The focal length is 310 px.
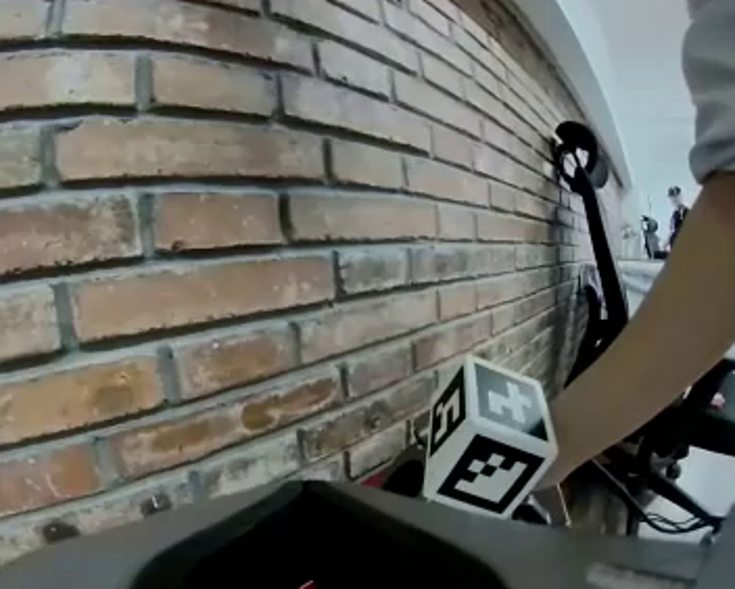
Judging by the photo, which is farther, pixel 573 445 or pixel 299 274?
pixel 299 274

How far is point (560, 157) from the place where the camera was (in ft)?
2.94

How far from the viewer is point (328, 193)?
1.029 ft

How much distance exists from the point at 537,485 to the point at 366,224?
0.964 ft

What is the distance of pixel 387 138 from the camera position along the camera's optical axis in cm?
37.2

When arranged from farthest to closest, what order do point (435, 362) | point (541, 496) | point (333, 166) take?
point (435, 362) → point (333, 166) → point (541, 496)

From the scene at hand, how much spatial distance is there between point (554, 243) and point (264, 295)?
89.5 centimetres

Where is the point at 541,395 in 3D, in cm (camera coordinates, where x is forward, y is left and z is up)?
(21.4, -12.8, -6.9)

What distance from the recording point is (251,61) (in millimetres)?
246

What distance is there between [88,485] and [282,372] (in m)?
0.20

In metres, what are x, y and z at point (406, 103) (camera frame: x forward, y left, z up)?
(0.398, -0.058, 0.251)

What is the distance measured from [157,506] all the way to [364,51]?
53.5 centimetres

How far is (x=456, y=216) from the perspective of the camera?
1.592 ft

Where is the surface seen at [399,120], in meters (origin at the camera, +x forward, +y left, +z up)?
(0.389, -0.047, 0.221)

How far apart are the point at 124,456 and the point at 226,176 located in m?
0.25

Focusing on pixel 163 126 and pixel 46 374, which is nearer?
pixel 46 374

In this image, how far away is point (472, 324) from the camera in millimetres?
544

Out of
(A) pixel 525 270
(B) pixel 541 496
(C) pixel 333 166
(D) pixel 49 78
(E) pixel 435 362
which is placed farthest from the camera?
(A) pixel 525 270

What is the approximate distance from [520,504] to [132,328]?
1.088 ft

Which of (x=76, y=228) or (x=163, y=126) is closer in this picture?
(x=76, y=228)

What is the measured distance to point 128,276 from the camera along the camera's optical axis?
0.608ft

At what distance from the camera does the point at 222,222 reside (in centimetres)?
23.7

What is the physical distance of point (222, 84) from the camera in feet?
0.75
